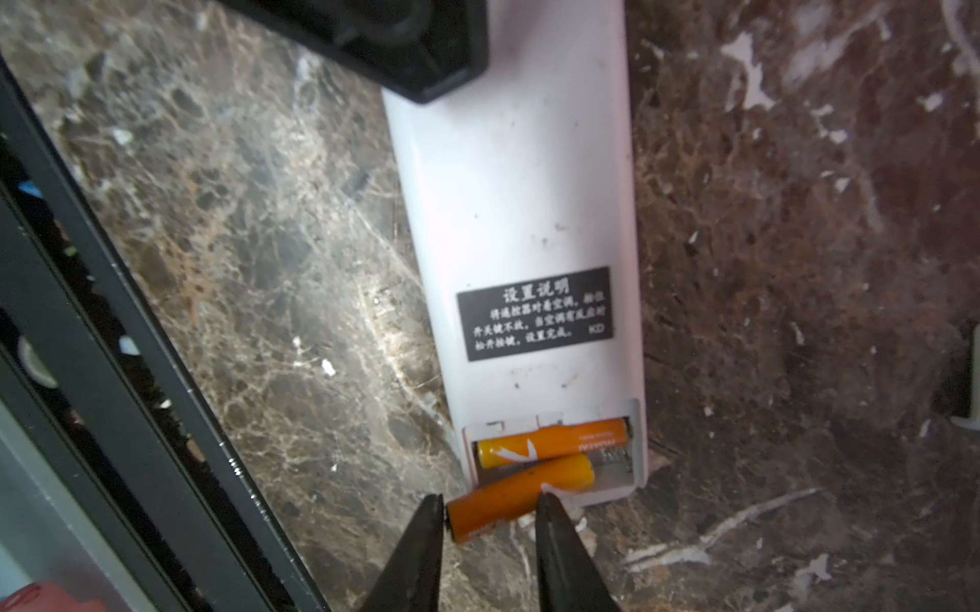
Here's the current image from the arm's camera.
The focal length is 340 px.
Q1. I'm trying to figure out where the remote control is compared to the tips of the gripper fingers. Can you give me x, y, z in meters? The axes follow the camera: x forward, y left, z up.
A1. (-0.015, -0.009, 0.073)

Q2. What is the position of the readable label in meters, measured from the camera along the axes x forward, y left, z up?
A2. (0.085, -0.012, 0.001)

